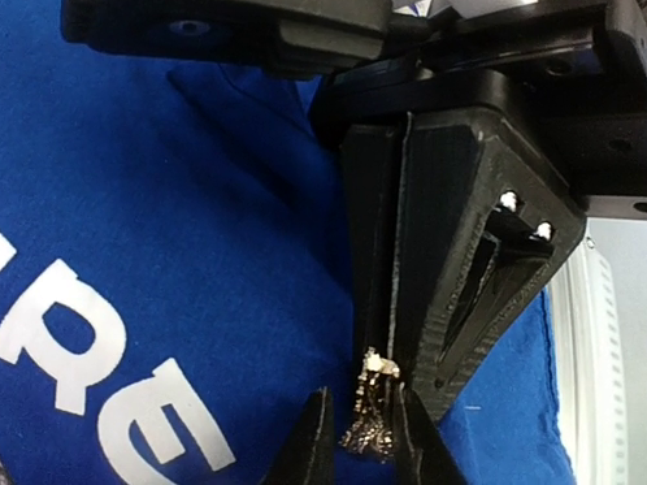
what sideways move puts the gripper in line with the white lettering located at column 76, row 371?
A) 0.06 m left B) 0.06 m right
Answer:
A
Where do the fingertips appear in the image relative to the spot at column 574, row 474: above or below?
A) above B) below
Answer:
A
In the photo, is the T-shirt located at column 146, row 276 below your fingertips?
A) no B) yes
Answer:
A
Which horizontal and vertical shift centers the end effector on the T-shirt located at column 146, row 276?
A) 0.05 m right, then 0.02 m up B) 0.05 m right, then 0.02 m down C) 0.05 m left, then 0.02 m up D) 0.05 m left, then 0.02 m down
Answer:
C
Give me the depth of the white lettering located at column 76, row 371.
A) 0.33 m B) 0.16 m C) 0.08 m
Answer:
C
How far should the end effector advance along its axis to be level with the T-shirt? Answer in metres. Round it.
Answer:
0.02 m
